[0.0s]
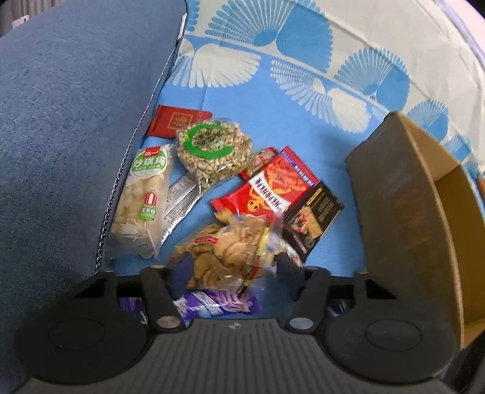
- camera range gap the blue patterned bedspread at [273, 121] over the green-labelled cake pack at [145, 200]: 15.6 cm.
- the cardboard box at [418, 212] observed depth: 19.3 cm.
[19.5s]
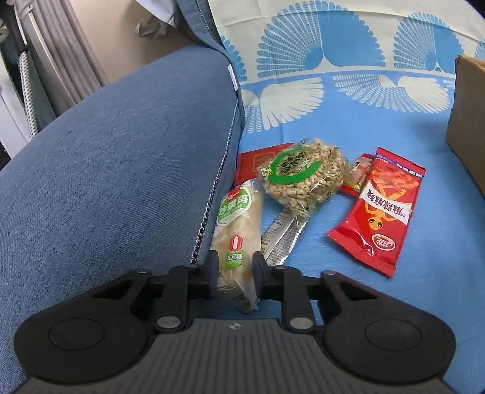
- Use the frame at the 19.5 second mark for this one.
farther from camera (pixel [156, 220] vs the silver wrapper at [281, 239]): The silver wrapper at [281, 239].
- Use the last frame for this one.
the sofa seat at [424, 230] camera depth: 14.7 cm.
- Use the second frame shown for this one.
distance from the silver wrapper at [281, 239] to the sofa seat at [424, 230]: 13.5 cm.
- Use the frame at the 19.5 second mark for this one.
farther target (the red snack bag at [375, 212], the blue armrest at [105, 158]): The red snack bag.
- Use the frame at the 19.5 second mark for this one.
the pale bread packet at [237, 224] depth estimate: 18.3 cm.
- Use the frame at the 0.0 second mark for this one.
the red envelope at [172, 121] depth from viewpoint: 27.3 cm.
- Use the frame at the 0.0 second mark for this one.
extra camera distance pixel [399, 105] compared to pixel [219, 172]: 26.6 cm.
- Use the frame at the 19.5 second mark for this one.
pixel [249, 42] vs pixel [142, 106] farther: Pixel [249, 42].
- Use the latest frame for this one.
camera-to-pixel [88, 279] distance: 7.9 cm.
